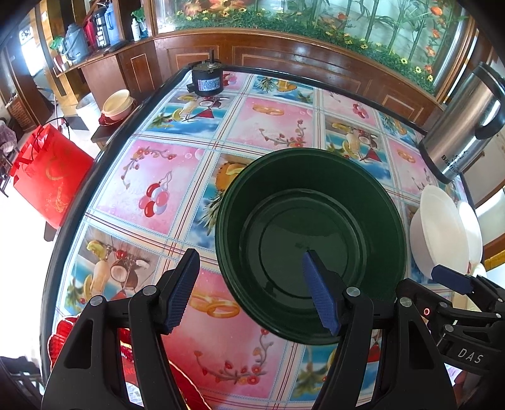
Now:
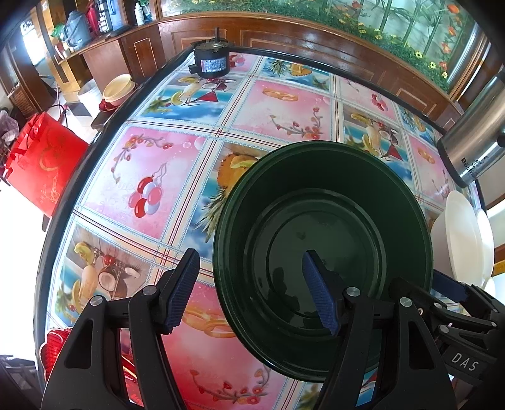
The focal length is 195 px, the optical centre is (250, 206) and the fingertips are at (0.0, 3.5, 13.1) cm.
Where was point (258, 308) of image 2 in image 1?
[254, 291]
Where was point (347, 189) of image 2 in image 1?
[328, 188]
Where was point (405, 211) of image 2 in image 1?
[381, 207]
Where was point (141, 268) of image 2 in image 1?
[151, 260]
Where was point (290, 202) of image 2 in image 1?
[277, 200]
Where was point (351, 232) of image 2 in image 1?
[333, 226]
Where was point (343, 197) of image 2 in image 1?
[325, 195]
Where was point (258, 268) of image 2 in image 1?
[252, 255]
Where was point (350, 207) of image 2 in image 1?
[331, 204]
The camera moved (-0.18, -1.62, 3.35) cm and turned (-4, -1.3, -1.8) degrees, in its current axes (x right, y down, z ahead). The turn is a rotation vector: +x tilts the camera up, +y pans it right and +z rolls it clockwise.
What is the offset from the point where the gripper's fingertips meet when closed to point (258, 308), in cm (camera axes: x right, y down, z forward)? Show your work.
Same point in image 1: (254, 291)
Lens distortion: too large to triangulate
Depth by eye: about 13.5 cm
Right of the camera: about 0.6 cm
Down from the camera: about 7.8 cm
Offset = (right, down, depth) - fingertips = (0.6, 7.8, 13.5) - (0.0, 3.5, 13.1) = (0.6, 4.3, 0.4) cm
Is that point where the fingertips would close? no
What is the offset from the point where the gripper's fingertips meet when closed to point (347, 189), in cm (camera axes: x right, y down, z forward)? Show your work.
Same point in image 1: (328, 188)
Lens distortion: too large to triangulate
Depth by eye: about 16.6 cm
Right of the camera: about 9.1 cm
Down from the camera: about -1.6 cm
Offset = (right, down, depth) - fingertips = (9.1, -1.6, 16.6) - (0.0, 3.5, 13.1) = (9.1, -5.1, 3.5) cm
Is that point where the fingertips would close? no
